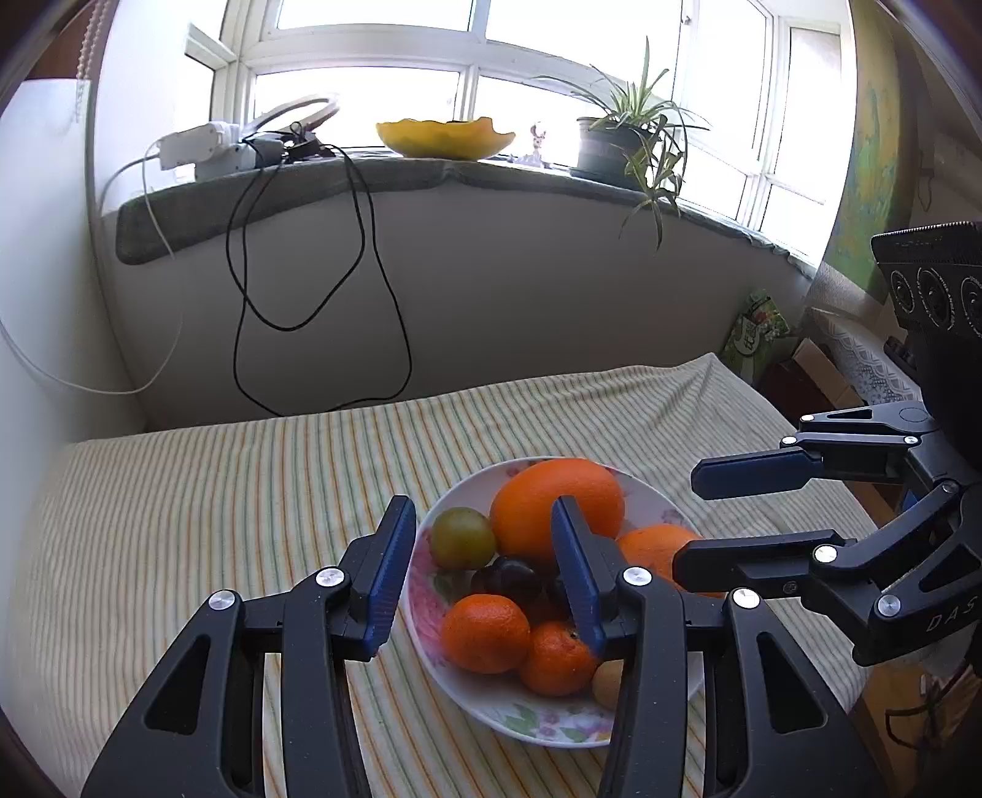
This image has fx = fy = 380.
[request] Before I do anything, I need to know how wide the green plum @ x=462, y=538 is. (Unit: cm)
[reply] 3.4 cm
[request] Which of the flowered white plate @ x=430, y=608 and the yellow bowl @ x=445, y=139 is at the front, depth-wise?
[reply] The flowered white plate
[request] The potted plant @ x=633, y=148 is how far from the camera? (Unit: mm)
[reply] 407 mm
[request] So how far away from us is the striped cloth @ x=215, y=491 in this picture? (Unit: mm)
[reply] 216 mm
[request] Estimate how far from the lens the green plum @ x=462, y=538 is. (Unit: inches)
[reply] 7.0 in
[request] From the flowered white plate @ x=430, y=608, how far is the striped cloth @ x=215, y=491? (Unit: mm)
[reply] 179 mm
